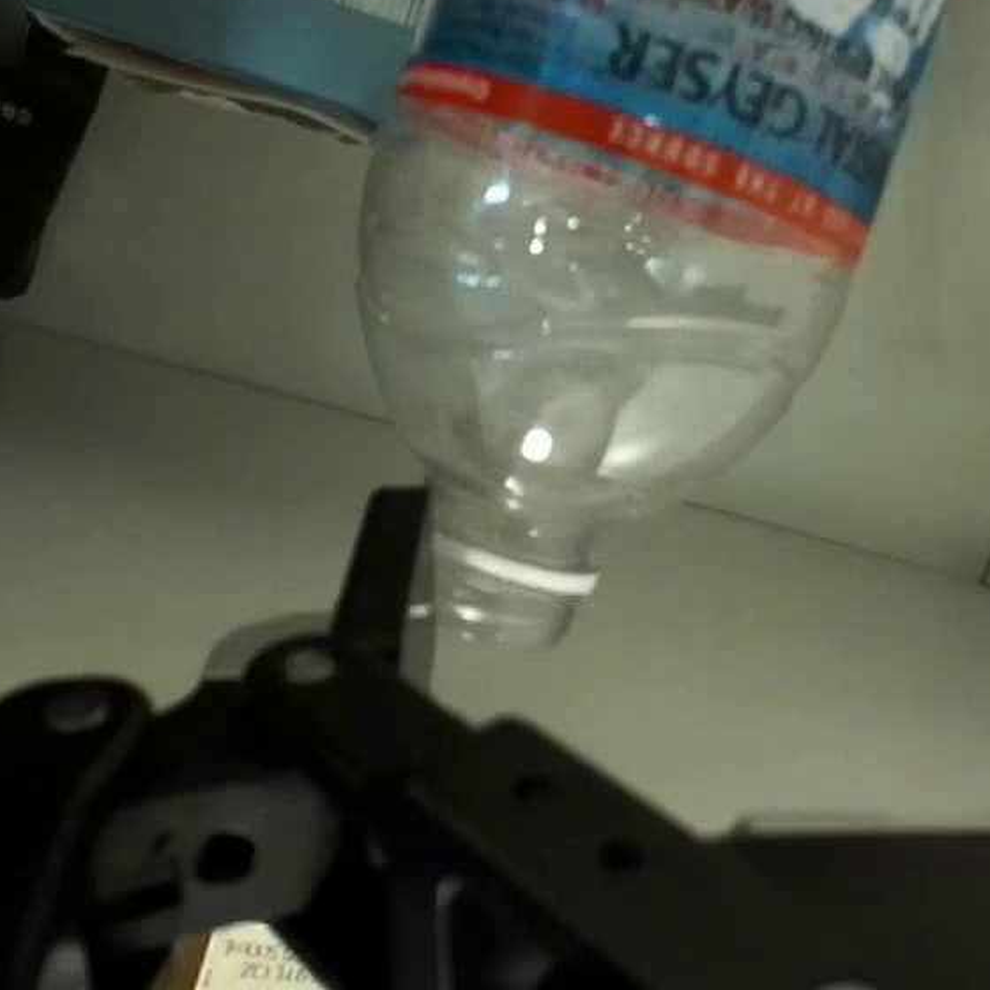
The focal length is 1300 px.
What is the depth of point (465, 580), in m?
0.159
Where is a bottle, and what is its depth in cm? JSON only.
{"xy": [635, 147], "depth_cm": 13.9}
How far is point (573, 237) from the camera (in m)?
0.144
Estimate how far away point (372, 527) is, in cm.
14.3
